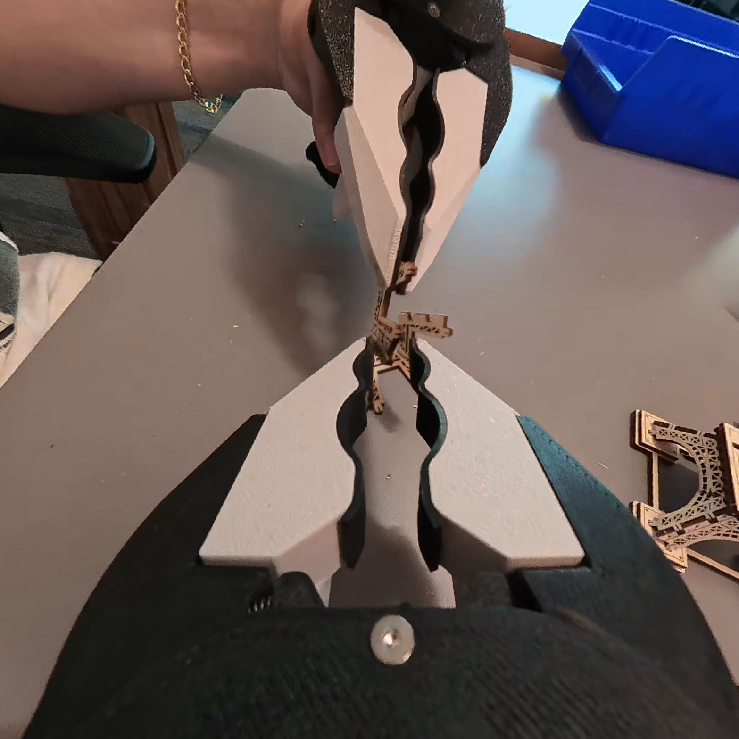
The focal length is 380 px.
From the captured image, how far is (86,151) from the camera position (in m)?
0.315

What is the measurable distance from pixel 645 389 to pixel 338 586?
21.5 centimetres

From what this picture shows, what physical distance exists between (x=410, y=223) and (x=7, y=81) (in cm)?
27.4

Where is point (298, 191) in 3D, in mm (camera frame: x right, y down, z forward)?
(-49, -127, 278)

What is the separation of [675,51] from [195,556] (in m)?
0.543

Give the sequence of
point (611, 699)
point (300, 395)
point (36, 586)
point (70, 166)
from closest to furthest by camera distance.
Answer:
point (611, 699) < point (300, 395) < point (36, 586) < point (70, 166)

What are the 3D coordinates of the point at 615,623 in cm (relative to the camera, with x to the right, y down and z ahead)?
(3.6, 3.7, 5.2)

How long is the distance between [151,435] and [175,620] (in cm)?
12.7

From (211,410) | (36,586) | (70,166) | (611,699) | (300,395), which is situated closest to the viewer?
(611,699)

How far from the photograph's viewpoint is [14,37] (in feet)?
0.743

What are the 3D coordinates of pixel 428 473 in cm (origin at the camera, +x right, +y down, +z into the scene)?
(1.3, 2.1, 7.7)

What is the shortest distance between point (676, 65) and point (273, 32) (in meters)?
0.398

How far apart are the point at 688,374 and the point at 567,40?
511mm

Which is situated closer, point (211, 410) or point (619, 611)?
point (619, 611)

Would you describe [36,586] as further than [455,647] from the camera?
Yes

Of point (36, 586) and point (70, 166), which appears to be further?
point (70, 166)

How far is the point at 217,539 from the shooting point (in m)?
0.067

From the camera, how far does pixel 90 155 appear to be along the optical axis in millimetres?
314

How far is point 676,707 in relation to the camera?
4.1 cm

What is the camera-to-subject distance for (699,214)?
0.379m

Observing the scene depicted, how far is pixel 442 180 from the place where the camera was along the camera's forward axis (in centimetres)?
14.8

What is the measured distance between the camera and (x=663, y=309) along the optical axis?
0.277 metres

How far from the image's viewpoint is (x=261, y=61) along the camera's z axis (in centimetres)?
22.7
